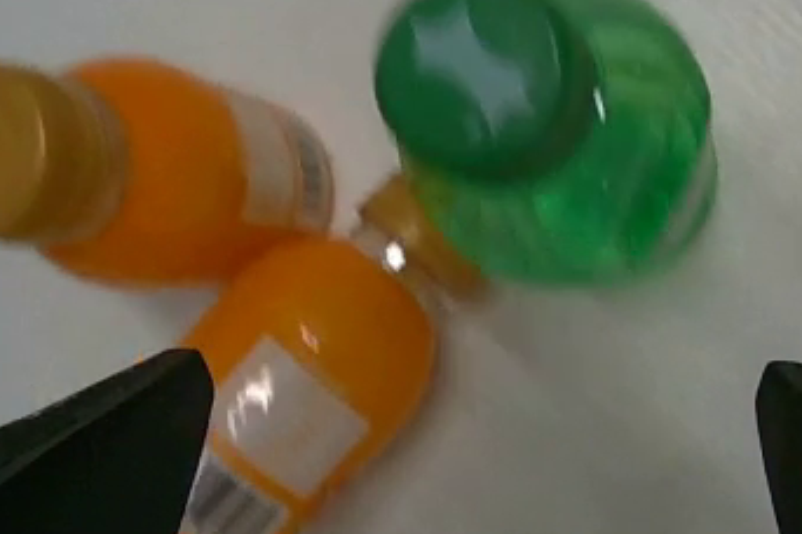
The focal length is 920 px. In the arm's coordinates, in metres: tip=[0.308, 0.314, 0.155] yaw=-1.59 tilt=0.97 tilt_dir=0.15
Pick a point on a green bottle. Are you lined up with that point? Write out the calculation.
Green bottle: at (554, 132)
Going straight down, the gripper lands at: (609, 364)
Offset right in the picture ≈ 0.010 m (measured in the arm's xy plane; from this camera angle, the point appears left of the landing spot)
Offset up in the picture ≈ 0.043 m
Picture right, in the arm's axes = (cos(yaw), sin(yaw)) = (cos(-1.59), sin(-1.59)) = (-0.019, -1.000)
Picture up, in the arm's axes = (-sin(yaw), cos(yaw)) = (1.000, -0.019)
Move = offset right × picture right + offset up × picture up = 0.010 × (-0.019, -1.000) + 0.043 × (1.000, -0.019) = (0.043, -0.011) m
Goal = tip + move = (0.308, 0.314) + (0.043, -0.011) = (0.351, 0.303) m
Distance to move = √(0.043² + (-0.011)²) = 0.044 m
Lined up (within 0.02 m)? 0.044 ≥ 0.02, so no
